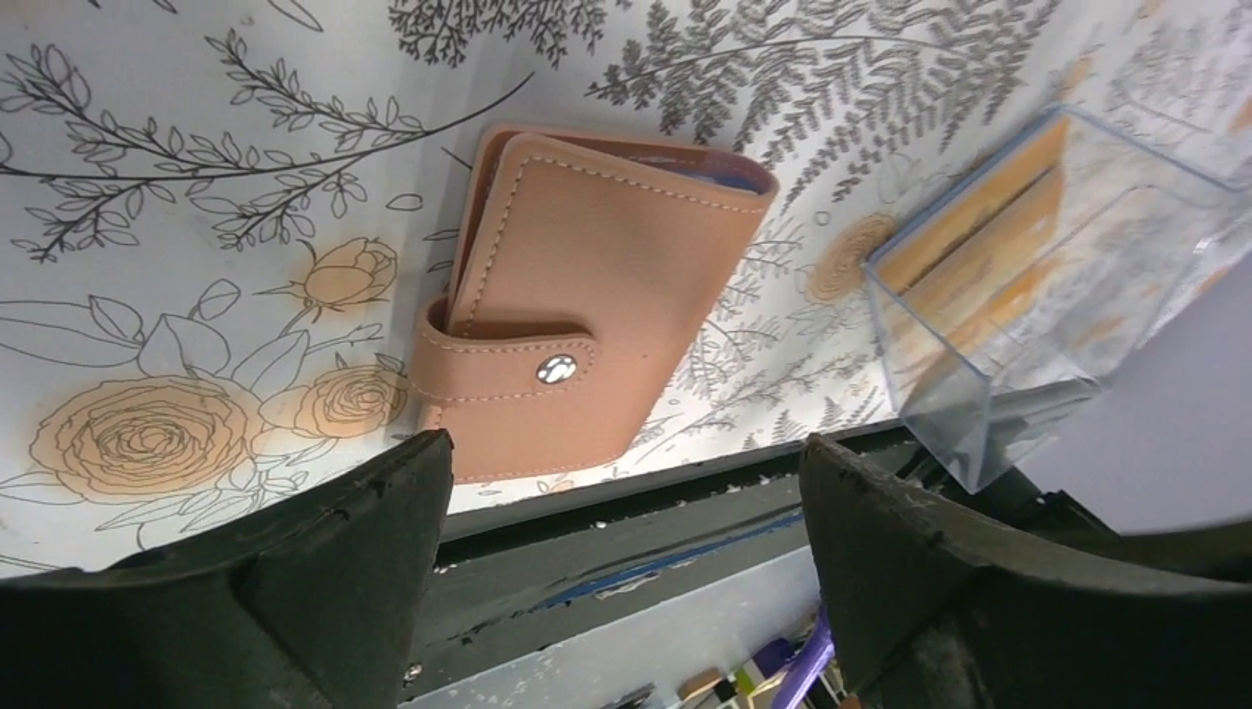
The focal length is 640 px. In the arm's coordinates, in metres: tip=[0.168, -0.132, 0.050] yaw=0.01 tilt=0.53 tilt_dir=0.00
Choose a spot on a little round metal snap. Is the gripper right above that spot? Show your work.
Little round metal snap: at (558, 368)
Spot straight below the gripper: (575, 374)
Error right in the picture ≈ -0.004 m
Error up in the picture ≈ 0.005 m
Picture right, in the arm's axes = (cos(yaw), sin(yaw)) = (cos(0.01), sin(0.01)) = (1.000, 0.010)
Picture up, in the arm's axes = (-sin(yaw), cos(yaw)) = (-0.010, 1.000)
Move = error right × picture right + error up × picture up = -0.004 × (1.000, 0.010) + 0.005 × (-0.010, 1.000) = (-0.004, 0.005) m
Goal = tip + move = (0.168, -0.132) + (-0.004, 0.005) = (0.164, -0.127) m
Distance to move = √((-0.004)² + 0.005²) = 0.006 m
Lined up (within 0.02 m)? 0.006 < 0.02, so yes
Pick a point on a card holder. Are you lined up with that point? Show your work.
Card holder: at (610, 222)
Spot straight below the gripper: (575, 374)
Error right in the picture ≈ 0.012 m
Error up in the picture ≈ 0.042 m
Picture right, in the arm's axes = (cos(yaw), sin(yaw)) = (cos(0.01), sin(0.01)) = (1.000, 0.010)
Picture up, in the arm's axes = (-sin(yaw), cos(yaw)) = (-0.010, 1.000)
Move = error right × picture right + error up × picture up = 0.012 × (1.000, 0.010) + 0.042 × (-0.010, 1.000) = (0.012, 0.042) m
Goal = tip + move = (0.168, -0.132) + (0.012, 0.042) = (0.180, -0.090) m
Distance to move = √(0.012² + 0.042²) = 0.044 m
Lined up (within 0.02 m)? 0.044 ≥ 0.02, so no
